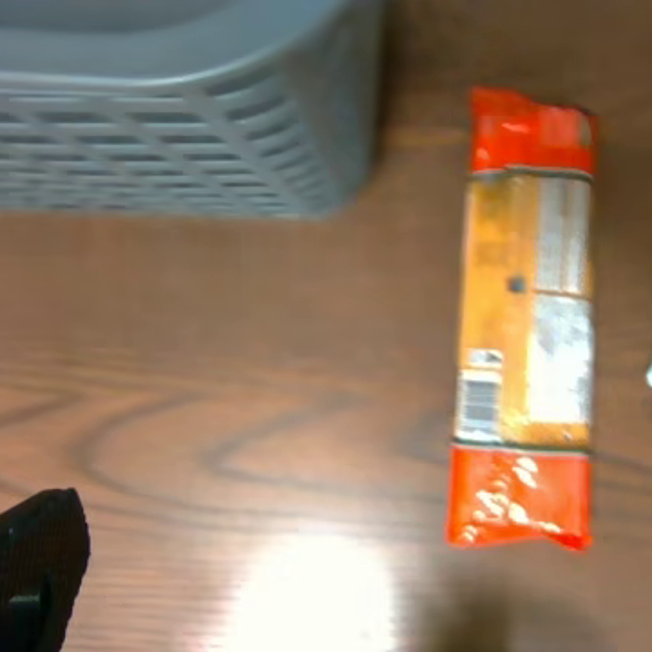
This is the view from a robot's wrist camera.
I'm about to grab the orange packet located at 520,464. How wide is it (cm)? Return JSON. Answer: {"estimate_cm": 8.4}
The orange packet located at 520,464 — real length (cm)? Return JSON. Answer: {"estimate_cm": 29.2}
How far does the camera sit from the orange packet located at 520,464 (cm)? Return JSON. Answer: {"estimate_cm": 36.6}
